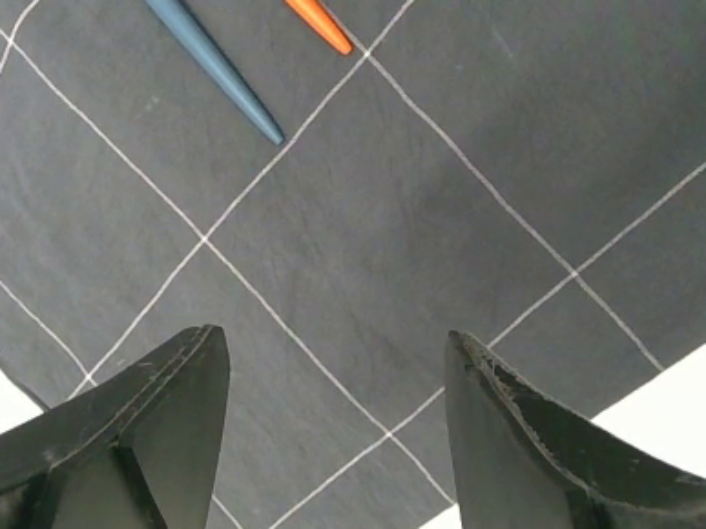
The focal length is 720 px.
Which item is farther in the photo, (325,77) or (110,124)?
(110,124)

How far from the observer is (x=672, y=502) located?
6.3 centimetres

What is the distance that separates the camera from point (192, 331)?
13.6cm

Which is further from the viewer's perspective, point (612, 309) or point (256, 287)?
point (256, 287)

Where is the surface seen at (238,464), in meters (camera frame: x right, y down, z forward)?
(-0.046, 0.079, 0.284)

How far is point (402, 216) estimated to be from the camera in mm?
233

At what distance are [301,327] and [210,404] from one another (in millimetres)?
125

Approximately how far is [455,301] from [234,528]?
14.0 cm

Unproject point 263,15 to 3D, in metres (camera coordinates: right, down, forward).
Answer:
(-0.029, -0.080, 0.228)

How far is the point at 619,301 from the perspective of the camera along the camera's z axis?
0.219 meters

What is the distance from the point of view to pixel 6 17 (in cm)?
25.5

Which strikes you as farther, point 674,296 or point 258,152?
point 258,152

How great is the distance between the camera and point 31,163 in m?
0.270

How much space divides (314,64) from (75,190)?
106 millimetres

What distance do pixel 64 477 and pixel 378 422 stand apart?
0.193 m

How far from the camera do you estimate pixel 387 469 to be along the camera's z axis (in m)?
0.263

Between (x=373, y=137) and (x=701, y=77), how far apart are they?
0.315ft

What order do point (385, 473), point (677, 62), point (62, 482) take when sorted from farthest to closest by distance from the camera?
point (385, 473) > point (677, 62) > point (62, 482)

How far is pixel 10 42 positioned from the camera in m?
0.257

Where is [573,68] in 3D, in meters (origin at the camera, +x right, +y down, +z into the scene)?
(0.063, -0.056, 0.204)

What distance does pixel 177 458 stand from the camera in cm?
10.9

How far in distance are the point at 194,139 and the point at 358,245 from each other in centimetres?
6.8

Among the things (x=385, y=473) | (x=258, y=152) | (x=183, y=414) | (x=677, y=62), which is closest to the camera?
(x=183, y=414)
